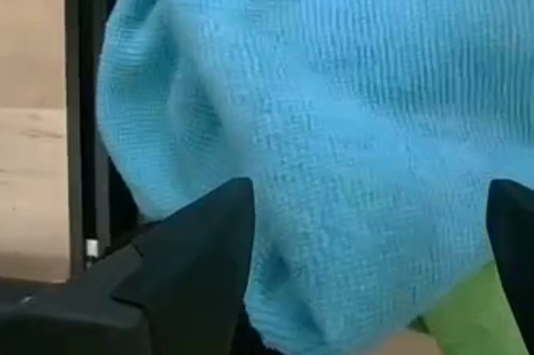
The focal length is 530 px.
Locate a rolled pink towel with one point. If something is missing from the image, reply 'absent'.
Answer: absent
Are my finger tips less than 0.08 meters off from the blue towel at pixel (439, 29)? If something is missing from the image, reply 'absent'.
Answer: yes
